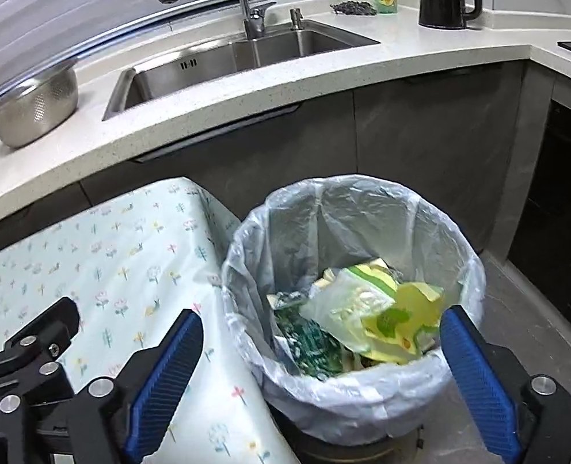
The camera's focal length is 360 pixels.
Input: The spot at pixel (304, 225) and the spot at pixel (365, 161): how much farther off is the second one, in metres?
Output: 0.279 m
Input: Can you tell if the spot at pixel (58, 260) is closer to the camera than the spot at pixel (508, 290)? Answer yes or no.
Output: yes
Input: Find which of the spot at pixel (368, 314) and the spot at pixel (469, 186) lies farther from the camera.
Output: the spot at pixel (469, 186)
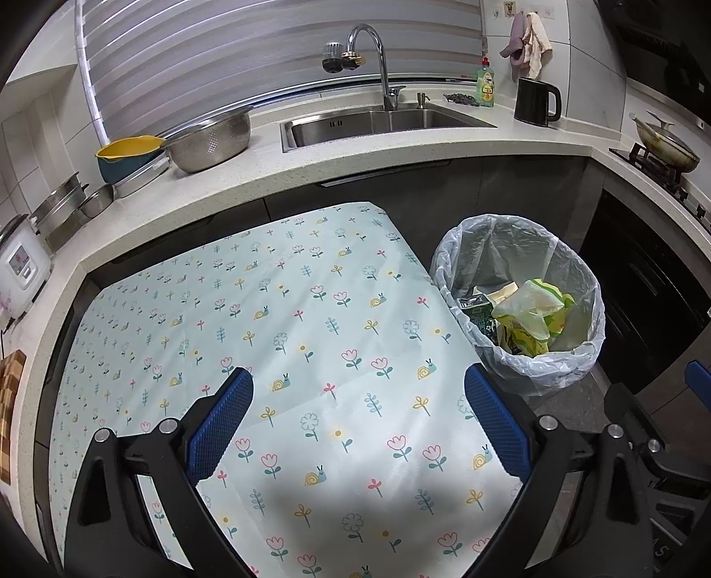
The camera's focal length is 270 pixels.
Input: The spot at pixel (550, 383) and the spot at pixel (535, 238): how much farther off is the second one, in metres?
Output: 0.142 m
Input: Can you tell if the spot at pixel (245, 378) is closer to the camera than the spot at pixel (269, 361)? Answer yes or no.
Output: yes
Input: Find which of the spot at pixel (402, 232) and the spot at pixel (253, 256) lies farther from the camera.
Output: the spot at pixel (402, 232)
